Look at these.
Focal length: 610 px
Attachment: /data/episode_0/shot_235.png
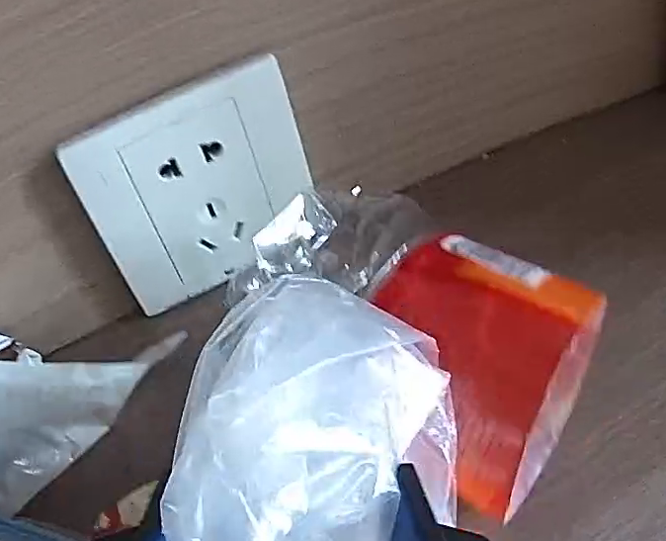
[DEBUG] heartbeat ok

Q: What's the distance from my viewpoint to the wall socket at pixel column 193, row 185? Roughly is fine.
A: 22 cm
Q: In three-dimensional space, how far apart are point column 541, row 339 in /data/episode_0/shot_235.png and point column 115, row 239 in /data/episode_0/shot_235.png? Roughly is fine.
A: 15 cm
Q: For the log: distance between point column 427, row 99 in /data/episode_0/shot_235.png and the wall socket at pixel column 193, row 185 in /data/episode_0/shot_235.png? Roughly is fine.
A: 11 cm
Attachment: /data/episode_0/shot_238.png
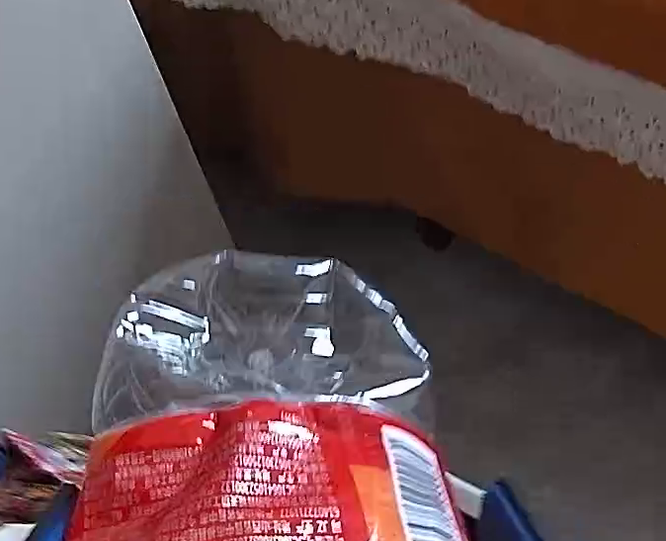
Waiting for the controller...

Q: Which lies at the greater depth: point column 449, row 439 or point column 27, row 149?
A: point column 449, row 439
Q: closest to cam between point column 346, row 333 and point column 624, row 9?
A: point column 346, row 333
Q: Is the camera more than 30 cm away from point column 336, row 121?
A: yes
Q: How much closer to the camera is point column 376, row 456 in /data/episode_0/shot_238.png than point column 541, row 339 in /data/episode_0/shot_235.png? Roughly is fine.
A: 5 cm
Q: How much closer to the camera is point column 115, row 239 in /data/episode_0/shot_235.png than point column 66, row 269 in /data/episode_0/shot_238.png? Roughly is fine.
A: 19 cm
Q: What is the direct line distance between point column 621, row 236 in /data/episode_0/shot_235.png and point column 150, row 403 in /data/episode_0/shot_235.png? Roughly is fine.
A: 19 cm
